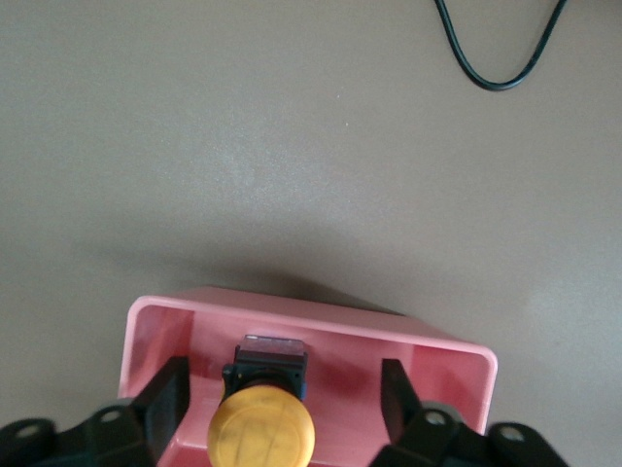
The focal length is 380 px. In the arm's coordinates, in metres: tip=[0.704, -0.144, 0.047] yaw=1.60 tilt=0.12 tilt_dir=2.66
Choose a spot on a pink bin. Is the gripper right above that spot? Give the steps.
Pink bin: pixel (321, 326)
Going straight down, the gripper lands at: (288, 372)
Offset right in the picture ~ 0.014 m
Offset up in the picture ~ 0.023 m
Picture right, in the arm's axes = (cos(yaw), sin(yaw)) = (cos(1.60), sin(1.60)) = (-0.029, 1.000)
Picture up, in the arm's axes = (-sin(yaw), cos(yaw)) = (-1.000, -0.029)
Move = offset right * picture right + offset up * picture up = 0.014 * (-0.029, 1.000) + 0.023 * (-1.000, -0.029) = (-0.023, 0.013) m
New position = tip + move = (0.704, -0.144) + (-0.023, 0.013) = (0.681, -0.131) m
Distance to move = sqrt((-0.023)**2 + 0.013**2) = 0.026 m
Lined up (within 0.02 m)? 0.026 >= 0.02, so no
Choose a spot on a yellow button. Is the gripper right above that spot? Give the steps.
Yellow button: pixel (263, 428)
Going straight down, the gripper lands at: (288, 372)
Offset right in the picture ~ -0.009 m
Offset up in the picture ~ -0.008 m
Picture right, in the arm's axes = (cos(yaw), sin(yaw)) = (cos(1.60), sin(1.60)) = (-0.029, 1.000)
Picture up, in the arm's axes = (-sin(yaw), cos(yaw)) = (-1.000, -0.029)
Move = offset right * picture right + offset up * picture up = -0.009 * (-0.029, 1.000) + (-0.008) * (-1.000, -0.029) = (0.008, -0.009) m
New position = tip + move = (0.704, -0.144) + (0.008, -0.009) = (0.712, -0.153) m
Distance to move = sqrt(0.008**2 + (-0.009)**2) = 0.012 m
Lined up (within 0.02 m)? 0.012 < 0.02, so yes
